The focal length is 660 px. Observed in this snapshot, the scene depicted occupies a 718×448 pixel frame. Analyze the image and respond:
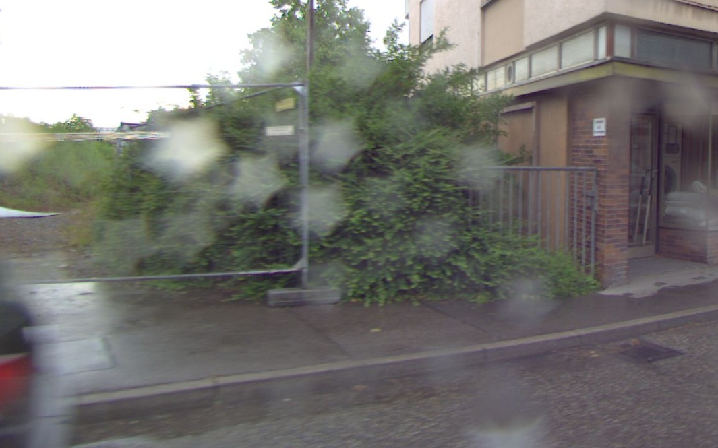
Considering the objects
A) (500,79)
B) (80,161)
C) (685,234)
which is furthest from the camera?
(80,161)

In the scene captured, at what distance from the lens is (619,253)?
754cm

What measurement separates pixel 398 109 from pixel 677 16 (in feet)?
11.7

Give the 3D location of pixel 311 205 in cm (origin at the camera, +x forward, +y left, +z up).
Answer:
(712, 48, 19)

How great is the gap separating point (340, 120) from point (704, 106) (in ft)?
16.8

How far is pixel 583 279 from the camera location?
292 inches

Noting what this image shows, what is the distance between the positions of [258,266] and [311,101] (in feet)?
6.66

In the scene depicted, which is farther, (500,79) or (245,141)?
(500,79)

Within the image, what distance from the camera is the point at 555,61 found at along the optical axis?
8.55 m

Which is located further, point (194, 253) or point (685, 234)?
point (685, 234)

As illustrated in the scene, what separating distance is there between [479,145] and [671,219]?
11.2ft

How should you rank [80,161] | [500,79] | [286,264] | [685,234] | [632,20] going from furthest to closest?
[80,161], [500,79], [685,234], [632,20], [286,264]

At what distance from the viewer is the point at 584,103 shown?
764cm

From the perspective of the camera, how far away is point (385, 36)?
869 centimetres

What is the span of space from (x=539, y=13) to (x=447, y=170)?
314cm

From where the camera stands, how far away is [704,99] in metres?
8.48

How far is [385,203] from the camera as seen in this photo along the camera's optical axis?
698 cm

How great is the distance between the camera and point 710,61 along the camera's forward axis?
812 centimetres

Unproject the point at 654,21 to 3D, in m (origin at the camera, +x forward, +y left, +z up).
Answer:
(7.44, -3.54, 2.33)

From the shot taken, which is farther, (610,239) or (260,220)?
(610,239)

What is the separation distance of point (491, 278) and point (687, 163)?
6762mm

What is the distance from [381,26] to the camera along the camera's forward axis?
28.5 ft

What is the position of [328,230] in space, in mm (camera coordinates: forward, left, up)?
(7155, 308, -59)
